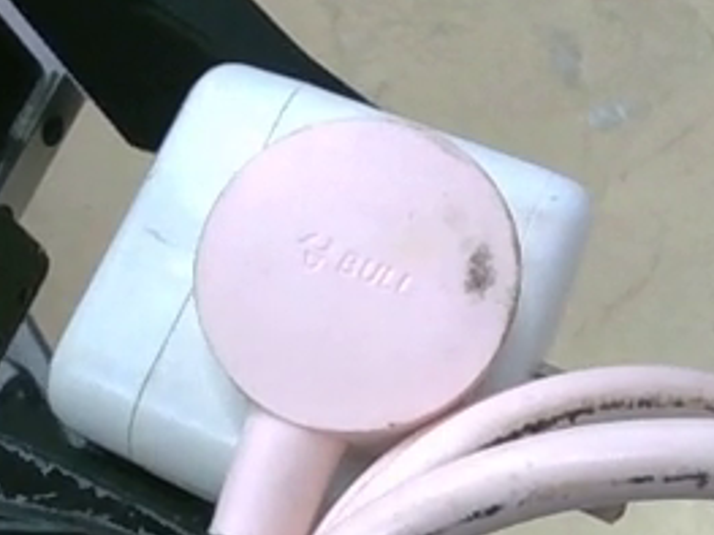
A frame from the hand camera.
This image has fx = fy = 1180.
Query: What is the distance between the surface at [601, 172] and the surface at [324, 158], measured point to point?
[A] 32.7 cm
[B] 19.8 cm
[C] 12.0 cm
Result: [A] 32.7 cm
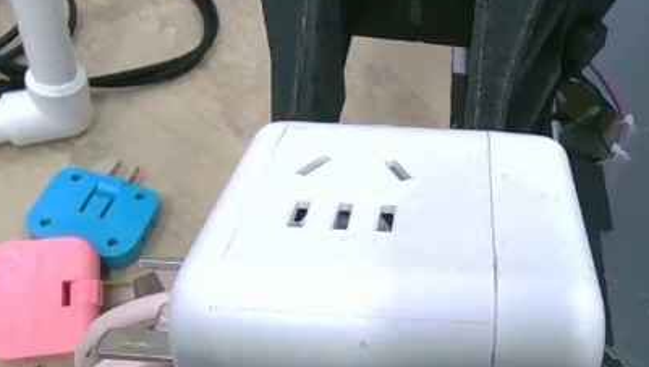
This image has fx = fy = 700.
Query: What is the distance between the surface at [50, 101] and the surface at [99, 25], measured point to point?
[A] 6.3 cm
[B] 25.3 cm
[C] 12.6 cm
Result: [C] 12.6 cm
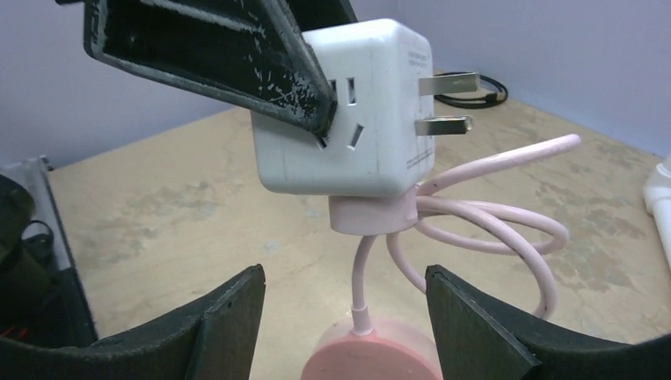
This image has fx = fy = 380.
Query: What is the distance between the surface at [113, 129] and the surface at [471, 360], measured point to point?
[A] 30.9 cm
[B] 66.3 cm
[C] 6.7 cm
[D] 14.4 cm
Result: [B] 66.3 cm
